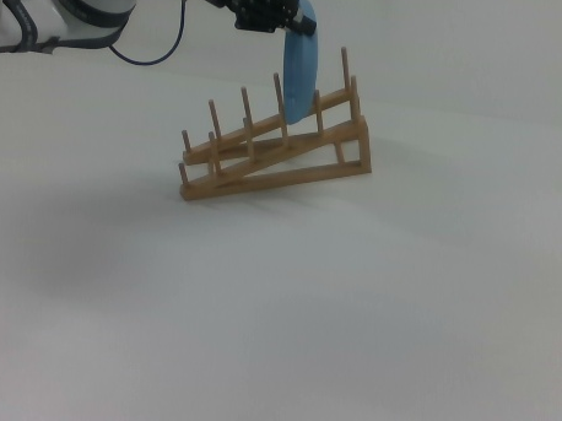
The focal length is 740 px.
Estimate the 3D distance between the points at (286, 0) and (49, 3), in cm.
29.9
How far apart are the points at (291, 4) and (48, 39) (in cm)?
31.4
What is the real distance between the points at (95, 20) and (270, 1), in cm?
23.7
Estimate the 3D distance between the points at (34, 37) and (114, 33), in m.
0.12
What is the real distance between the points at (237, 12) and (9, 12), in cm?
32.6
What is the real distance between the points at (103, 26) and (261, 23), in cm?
23.3
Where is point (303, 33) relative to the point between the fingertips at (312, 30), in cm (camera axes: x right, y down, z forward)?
-1.2, 0.6, -0.6
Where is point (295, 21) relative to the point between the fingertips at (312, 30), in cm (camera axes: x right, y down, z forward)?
-2.4, -0.9, -2.2
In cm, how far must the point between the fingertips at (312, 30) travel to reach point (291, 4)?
6.7
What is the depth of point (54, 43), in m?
0.89
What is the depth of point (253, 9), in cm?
100.6
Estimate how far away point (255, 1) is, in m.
0.98
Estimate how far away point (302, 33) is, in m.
1.03
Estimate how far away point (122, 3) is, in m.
0.88
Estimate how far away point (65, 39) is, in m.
0.89
